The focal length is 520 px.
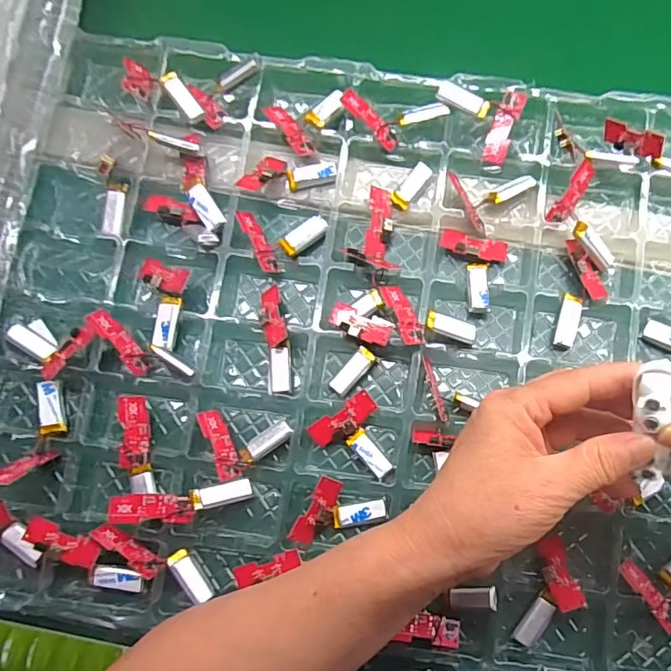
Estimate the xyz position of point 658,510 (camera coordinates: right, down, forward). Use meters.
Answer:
(0.199, 0.107, 0.281)

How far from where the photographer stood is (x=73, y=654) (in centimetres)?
36.1

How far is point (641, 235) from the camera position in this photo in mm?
316

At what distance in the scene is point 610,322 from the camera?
0.32 meters

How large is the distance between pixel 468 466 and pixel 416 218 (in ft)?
0.65

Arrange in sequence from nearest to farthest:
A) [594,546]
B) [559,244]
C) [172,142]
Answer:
[594,546] → [559,244] → [172,142]

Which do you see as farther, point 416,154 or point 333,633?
point 416,154

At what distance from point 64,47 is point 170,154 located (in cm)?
9.5

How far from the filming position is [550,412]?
224mm

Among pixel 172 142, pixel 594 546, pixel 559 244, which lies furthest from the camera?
pixel 172 142

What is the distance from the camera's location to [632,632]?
0.26 meters

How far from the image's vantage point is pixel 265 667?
0.23m

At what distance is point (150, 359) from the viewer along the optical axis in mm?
366

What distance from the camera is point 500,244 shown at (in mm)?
346

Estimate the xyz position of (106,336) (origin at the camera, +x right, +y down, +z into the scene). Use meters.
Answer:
(-0.134, 0.005, 0.353)

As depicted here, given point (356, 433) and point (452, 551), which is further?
point (356, 433)

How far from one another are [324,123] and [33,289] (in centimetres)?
21.5

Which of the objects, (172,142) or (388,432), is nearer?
(388,432)

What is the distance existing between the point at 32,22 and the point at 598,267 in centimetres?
40.7

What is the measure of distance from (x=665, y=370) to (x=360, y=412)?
177 millimetres

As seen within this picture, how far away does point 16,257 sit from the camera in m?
0.39

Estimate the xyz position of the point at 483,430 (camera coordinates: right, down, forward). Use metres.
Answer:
(0.067, 0.043, 0.223)

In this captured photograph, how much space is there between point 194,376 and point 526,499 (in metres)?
0.22
